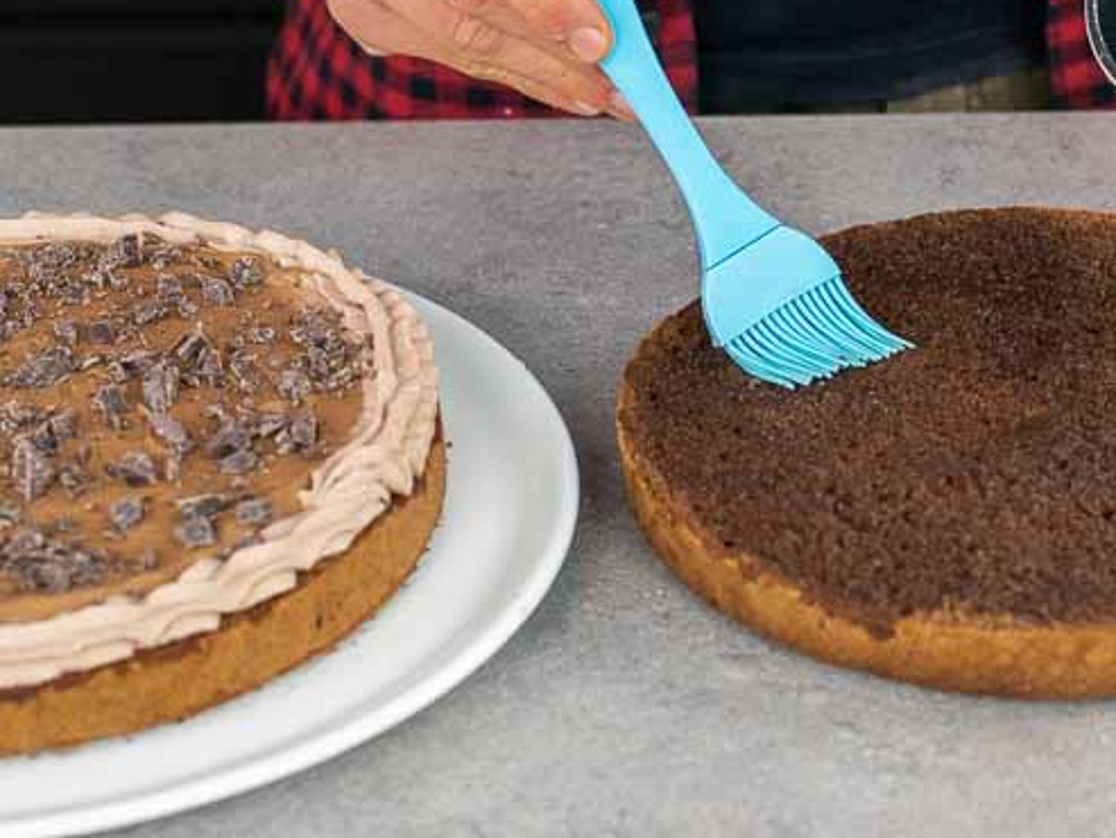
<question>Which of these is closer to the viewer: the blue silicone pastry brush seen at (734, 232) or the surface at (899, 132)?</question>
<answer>Closer: the blue silicone pastry brush seen at (734, 232)</answer>
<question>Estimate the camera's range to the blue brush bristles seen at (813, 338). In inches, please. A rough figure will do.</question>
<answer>35 in or so.</answer>
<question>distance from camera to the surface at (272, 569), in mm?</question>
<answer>Looks like 777 mm.</answer>
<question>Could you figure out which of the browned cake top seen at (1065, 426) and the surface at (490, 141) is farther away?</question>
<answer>The surface at (490, 141) is further.</answer>
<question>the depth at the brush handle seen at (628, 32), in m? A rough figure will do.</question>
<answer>It's about 0.88 m away.</answer>
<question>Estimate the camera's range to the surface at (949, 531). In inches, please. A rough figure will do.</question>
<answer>The camera is 32 in from the surface at (949, 531).</answer>
